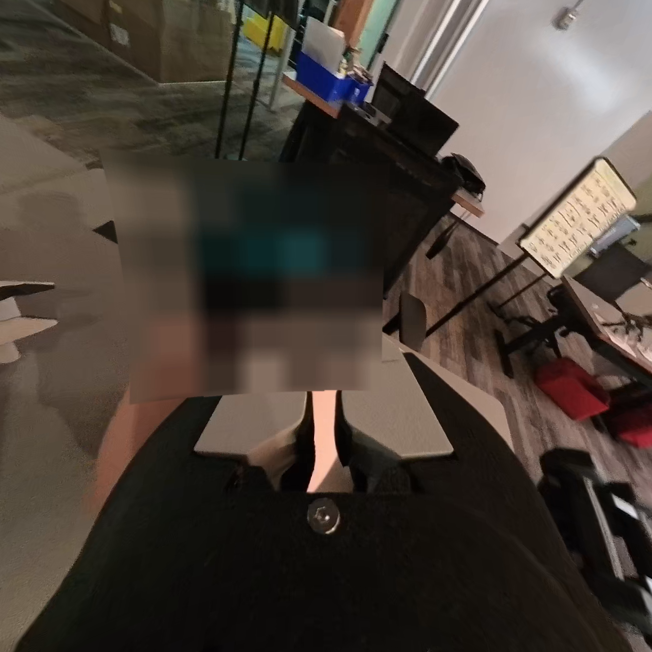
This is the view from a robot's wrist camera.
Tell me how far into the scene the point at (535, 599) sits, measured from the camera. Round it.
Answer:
4 centimeters
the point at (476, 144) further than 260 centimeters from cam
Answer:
Yes
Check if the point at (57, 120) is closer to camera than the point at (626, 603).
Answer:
No
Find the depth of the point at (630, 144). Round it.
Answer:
395 centimeters
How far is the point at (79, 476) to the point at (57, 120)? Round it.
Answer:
236 centimeters
